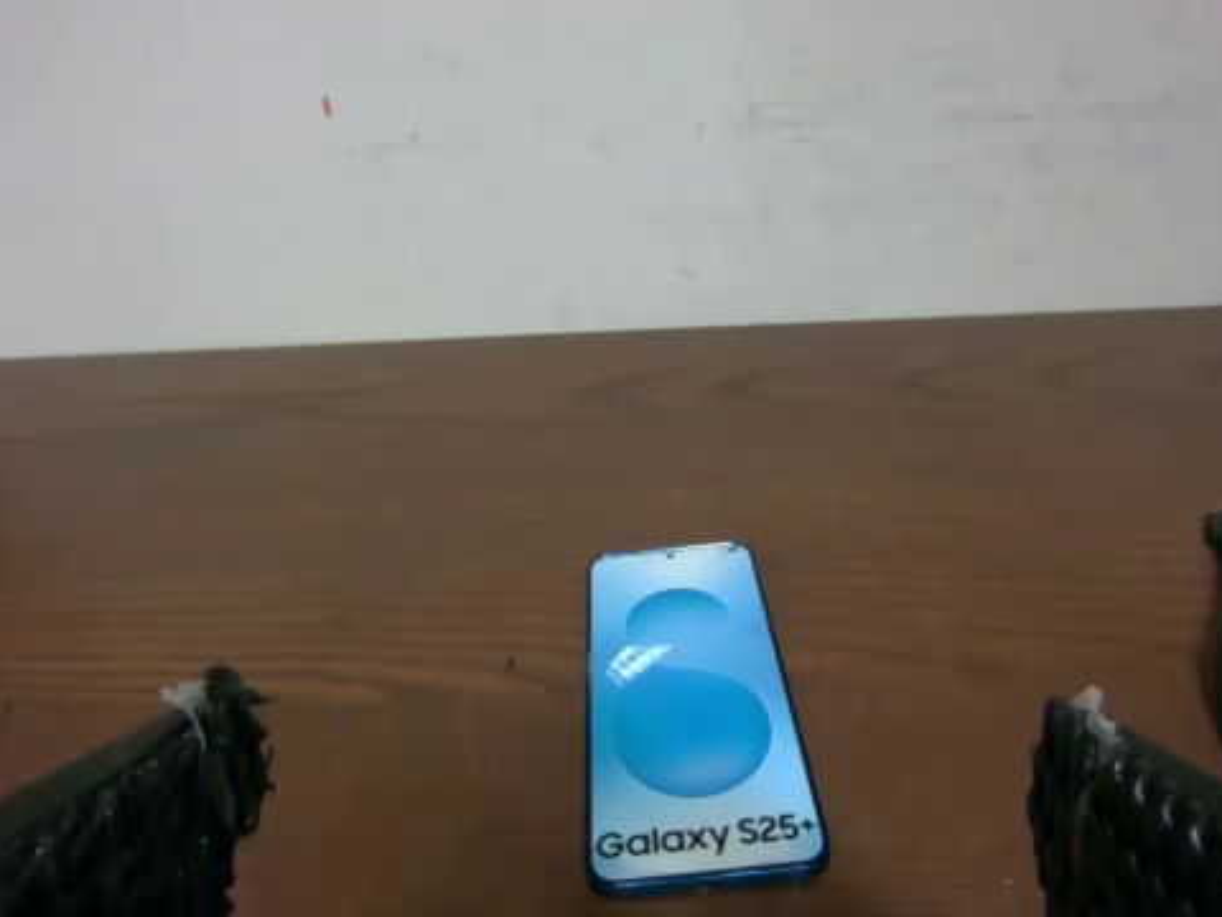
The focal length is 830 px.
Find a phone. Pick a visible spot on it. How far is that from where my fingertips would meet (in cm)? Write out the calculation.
Where the fingertips would meet: pixel (645, 752), depth ~ 9.5 cm
Phone: pixel (701, 788), depth ~ 26.9 cm
Ahead = object depth - fingertip depth = 26.9 - 9.5 = 17.4 cm
Right of the fingertips ~ 1.6 cm
Down from the fingertips ~ 7.4 cm
Distance = sqrt(ahead**2 + right**2 + down**2) = sqrt(17.4**2 + 1.6**2 + 7.4**2) = 19.0 cm
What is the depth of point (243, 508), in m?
0.439
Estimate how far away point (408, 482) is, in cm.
45.1
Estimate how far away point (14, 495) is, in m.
0.461
